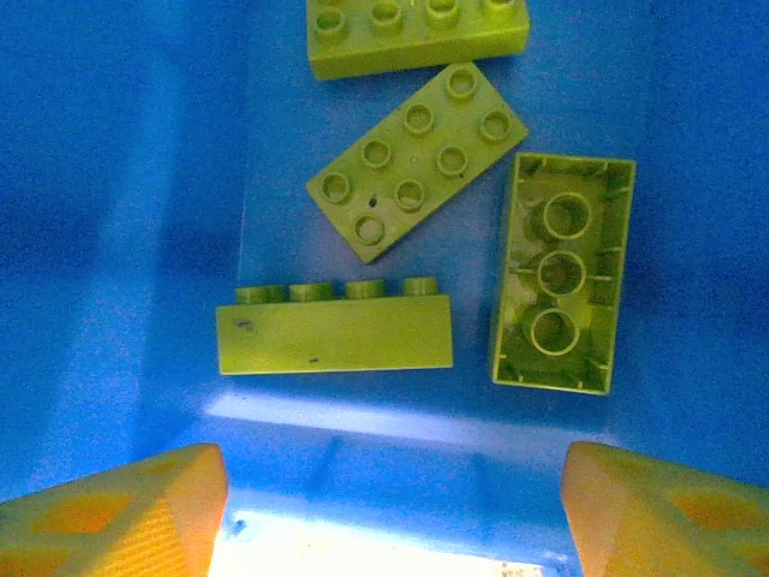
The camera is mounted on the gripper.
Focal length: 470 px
Determine the lateral and vertical displacement of the end effector required to align it with the bin seen at (121,180) in the tool frame. (in metres)
Left by 0.061 meters, up by 0.048 meters
